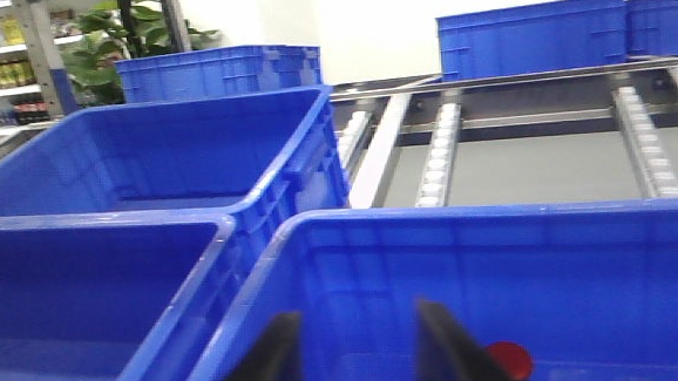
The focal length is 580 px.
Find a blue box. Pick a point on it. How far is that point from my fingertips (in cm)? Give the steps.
Where the fingertips would meet: at (360, 350), depth ≈ 11.7 cm
Blue box: at (228, 70), depth ≈ 159.5 cm
Ahead = object depth − fingertip depth = 159.5 − 11.7 = 147.8 cm
Right of the fingertips ≈ -32.8 cm
Down from the fingertips ≈ -36.5 cm
Straight-line distance = √(ahead² + right² + down²) = √(147.8² + (-32.8)² + (-36.5)²) = 155.7 cm
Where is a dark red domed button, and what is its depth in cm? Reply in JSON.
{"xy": [512, 356], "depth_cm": 43.2}
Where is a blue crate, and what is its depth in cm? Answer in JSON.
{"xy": [567, 34], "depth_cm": 138.3}
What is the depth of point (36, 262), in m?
0.606
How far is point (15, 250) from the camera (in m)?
0.605
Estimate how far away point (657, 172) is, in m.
0.751
